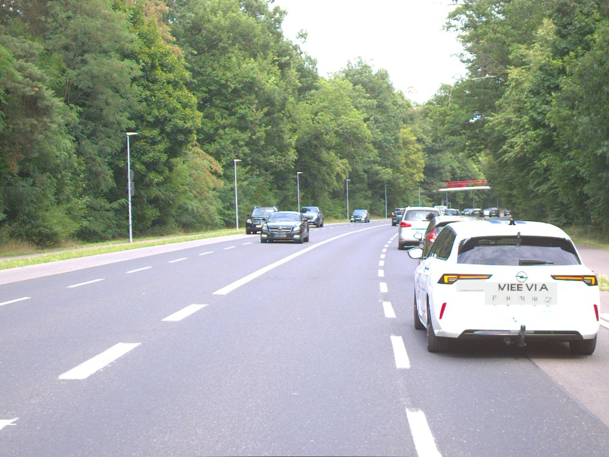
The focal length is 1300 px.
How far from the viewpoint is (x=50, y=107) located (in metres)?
51.1

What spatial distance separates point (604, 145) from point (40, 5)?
22.7 m

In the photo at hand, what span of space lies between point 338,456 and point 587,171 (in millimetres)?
50700

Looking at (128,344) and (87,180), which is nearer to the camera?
(128,344)

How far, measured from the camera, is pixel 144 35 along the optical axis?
2573 inches

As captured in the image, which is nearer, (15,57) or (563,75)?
(15,57)

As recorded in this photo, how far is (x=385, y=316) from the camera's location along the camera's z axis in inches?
742

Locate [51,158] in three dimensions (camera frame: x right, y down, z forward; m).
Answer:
(-11.68, -3.19, 60.09)

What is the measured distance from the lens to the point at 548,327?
12.4 meters

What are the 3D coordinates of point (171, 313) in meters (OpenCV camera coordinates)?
(-1.95, 1.24, 19.07)

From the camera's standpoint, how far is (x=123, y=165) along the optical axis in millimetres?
73316

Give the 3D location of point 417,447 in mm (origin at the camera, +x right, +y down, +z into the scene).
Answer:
(732, 1405, 8438)

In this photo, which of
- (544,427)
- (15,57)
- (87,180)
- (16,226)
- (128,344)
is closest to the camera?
(544,427)

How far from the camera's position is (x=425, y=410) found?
1001 centimetres

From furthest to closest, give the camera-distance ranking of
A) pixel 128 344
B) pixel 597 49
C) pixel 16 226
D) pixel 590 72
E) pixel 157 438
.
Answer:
1. pixel 597 49
2. pixel 16 226
3. pixel 590 72
4. pixel 128 344
5. pixel 157 438

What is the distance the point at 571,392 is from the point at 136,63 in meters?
54.6

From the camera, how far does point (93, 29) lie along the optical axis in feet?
212

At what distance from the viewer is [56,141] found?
167ft

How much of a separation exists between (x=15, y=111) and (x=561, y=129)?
972 inches

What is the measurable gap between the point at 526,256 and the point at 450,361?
4.50 feet

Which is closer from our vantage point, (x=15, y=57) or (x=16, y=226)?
(x=15, y=57)

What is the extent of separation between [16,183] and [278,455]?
44.7 metres

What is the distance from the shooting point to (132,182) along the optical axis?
7831cm
